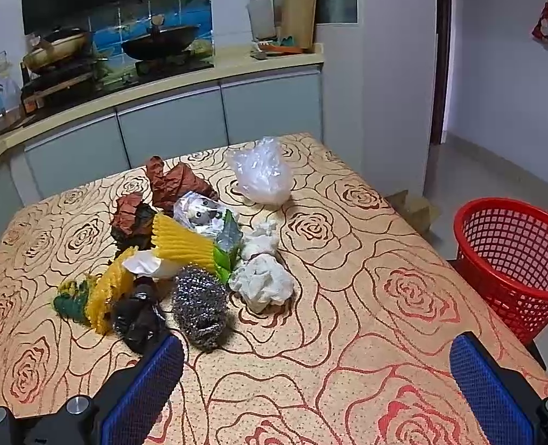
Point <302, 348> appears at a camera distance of 25.2 centimeters.
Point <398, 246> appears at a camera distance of 34.1 centimeters.
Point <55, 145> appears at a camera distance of 92.3 centimeters.
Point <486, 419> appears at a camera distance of 6.7 centimeters.
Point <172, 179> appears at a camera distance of 41.1 centimeters.
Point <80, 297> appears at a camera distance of 29.3 centimeters.
